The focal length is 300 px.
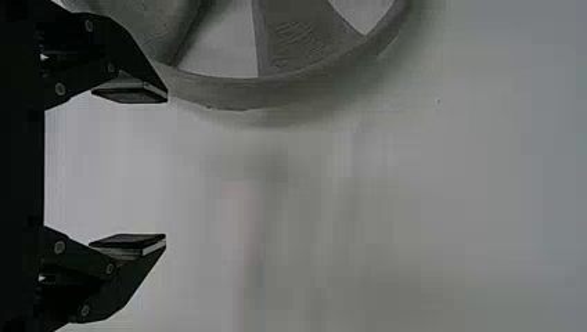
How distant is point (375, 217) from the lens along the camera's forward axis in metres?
0.242

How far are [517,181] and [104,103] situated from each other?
0.350 metres

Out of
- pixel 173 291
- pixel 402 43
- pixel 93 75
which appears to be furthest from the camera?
pixel 402 43

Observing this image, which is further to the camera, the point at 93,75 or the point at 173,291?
the point at 173,291

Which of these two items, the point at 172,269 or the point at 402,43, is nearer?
the point at 172,269

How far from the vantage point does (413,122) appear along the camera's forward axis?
0.820 feet

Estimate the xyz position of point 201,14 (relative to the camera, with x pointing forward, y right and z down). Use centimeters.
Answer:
(24.9, -7.8, -13.0)

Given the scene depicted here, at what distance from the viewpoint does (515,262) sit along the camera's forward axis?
24.1 centimetres

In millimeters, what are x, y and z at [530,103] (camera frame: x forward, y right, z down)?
(253, 202, -56)

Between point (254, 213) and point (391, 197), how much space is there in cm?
11.2

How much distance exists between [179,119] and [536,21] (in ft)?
1.054

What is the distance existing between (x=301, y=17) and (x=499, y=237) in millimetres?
239

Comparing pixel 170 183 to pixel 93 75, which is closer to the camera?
pixel 93 75

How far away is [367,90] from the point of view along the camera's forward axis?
25.2cm

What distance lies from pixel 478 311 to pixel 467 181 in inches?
4.12

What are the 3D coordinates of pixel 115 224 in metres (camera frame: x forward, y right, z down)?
(0.239, -0.144, 0.045)

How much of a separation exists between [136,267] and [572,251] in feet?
1.040

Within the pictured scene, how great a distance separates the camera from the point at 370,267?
0.783 feet

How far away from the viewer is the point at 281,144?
0.807 feet

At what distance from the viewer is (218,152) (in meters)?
0.244

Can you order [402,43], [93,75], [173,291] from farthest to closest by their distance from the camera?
1. [402,43]
2. [173,291]
3. [93,75]

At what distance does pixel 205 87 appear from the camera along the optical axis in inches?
7.94

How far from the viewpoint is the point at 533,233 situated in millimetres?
243
